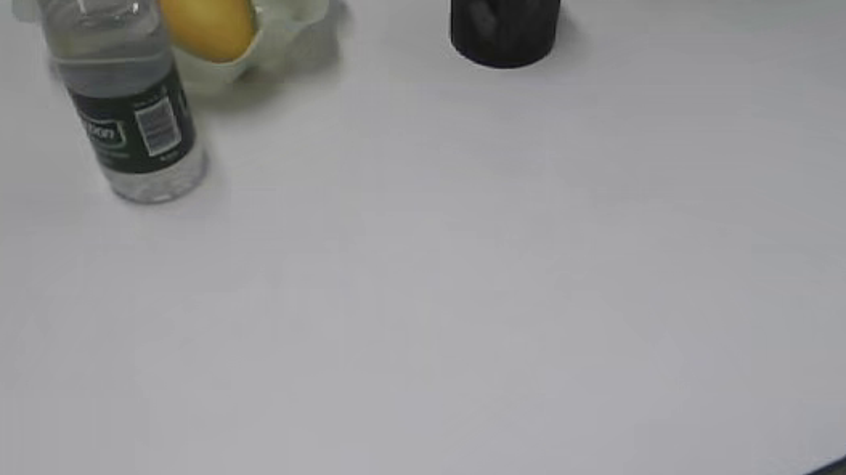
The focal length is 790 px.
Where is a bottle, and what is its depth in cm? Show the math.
Position in the image: (109, 44)
Edge pixels: (74, 104), (175, 70)
Apparent span = √((175 − 74)² + (104 − 70)²) = 107 px
Physical span ≈ 5.3 cm
Depth = focal length × physical span / apparent span = 790 × 5.3 / 107 = 39.1 cm
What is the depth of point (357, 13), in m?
0.577
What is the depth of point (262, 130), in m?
0.496
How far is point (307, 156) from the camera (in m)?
0.484
